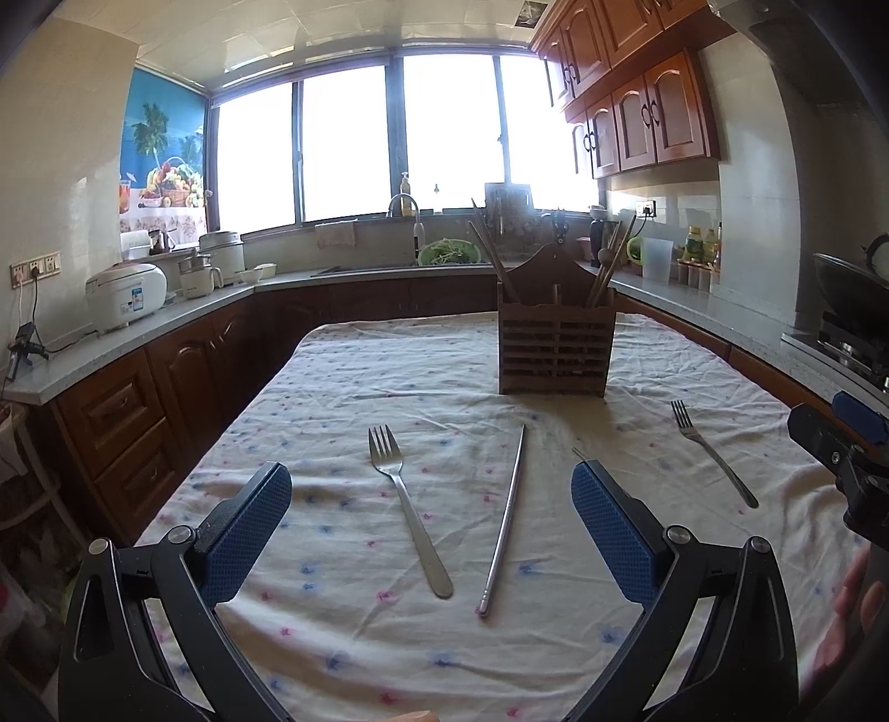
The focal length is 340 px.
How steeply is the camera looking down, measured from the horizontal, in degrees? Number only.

22

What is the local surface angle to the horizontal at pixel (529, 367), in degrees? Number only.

89

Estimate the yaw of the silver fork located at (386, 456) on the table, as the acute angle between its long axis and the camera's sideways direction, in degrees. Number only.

66

